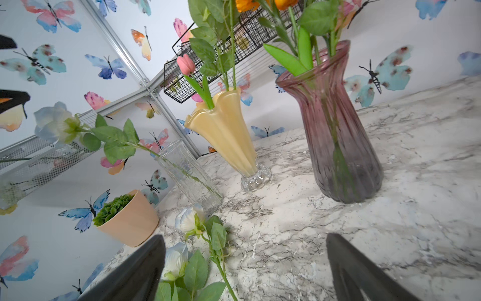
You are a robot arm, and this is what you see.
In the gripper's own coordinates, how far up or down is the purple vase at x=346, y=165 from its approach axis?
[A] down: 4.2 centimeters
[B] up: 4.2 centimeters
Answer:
[A]
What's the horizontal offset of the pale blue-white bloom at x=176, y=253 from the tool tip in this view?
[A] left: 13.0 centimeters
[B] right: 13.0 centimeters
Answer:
[A]
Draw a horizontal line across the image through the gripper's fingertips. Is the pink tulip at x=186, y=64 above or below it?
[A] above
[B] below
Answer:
[A]
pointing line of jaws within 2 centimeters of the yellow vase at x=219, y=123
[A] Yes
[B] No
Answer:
[B]
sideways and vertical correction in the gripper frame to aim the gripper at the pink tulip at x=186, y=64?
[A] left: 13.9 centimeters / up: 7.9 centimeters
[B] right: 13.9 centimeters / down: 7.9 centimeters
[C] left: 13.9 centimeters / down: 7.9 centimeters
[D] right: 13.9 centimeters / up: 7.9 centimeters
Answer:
[A]
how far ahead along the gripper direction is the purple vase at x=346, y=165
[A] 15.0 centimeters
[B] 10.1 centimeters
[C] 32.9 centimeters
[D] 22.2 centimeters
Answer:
[A]
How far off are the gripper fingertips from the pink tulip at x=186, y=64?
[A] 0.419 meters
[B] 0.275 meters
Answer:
[A]
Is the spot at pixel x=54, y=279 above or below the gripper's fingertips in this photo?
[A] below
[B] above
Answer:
[A]
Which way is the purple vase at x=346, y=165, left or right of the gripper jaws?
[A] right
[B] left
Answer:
[A]
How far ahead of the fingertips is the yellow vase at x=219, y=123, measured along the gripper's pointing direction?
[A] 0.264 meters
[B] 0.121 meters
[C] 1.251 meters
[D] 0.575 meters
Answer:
[A]
